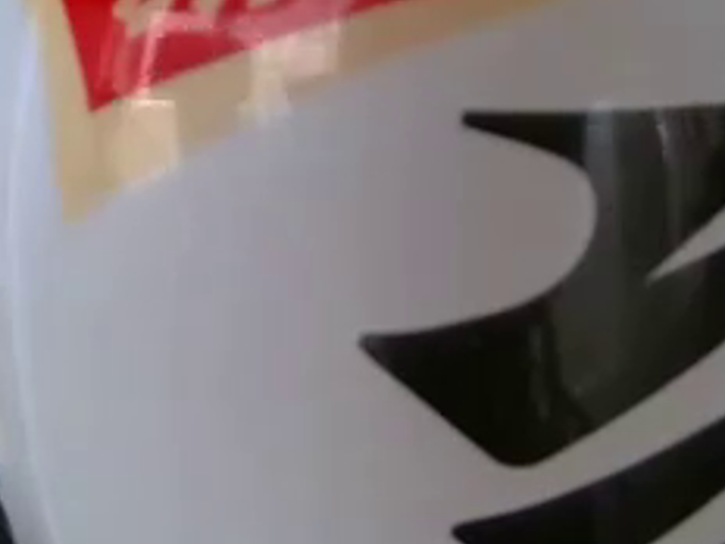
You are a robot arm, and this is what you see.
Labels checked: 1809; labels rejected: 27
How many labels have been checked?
1809 labels

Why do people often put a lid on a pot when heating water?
A lid keeps the heat in, so the water boils sooner.

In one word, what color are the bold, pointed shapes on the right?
Black

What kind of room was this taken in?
Can't tell, too close up

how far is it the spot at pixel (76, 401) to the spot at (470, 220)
2.7 centimetres

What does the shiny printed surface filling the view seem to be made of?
It looks like smooth, glossy plastic, though it could be another coated material.

